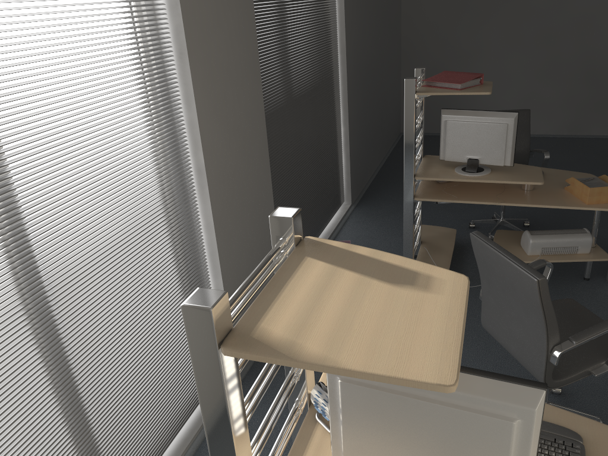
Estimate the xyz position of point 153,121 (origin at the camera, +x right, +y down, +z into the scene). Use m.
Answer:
(-0.67, -0.48, 2.35)

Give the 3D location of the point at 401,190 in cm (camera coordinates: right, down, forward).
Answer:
(111, -42, 598)

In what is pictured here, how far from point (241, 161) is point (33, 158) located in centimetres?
141

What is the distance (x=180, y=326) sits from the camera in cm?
268

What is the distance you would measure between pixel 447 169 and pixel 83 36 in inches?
102

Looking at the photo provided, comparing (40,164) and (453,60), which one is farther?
(453,60)

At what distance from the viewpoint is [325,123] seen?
474 cm

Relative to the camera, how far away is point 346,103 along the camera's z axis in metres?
5.16

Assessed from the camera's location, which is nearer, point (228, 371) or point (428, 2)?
point (228, 371)

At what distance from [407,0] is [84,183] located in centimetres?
665

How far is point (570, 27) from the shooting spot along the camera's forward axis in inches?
273

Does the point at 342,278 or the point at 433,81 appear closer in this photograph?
the point at 342,278

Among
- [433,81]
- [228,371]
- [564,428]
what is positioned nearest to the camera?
[228,371]

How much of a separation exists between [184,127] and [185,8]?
0.55 metres

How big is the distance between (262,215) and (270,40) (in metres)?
1.16

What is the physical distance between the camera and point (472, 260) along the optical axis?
4.37 meters

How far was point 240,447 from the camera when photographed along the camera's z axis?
1229mm

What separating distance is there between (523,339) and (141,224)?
178 cm

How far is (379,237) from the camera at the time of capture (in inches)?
193

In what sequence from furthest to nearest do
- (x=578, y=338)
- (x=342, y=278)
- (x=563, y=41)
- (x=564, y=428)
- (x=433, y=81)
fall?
(x=563, y=41), (x=433, y=81), (x=578, y=338), (x=564, y=428), (x=342, y=278)

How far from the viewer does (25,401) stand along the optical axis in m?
1.79

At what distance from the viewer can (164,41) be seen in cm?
240

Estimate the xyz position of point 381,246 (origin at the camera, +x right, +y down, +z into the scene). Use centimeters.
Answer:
(70, 16, 474)
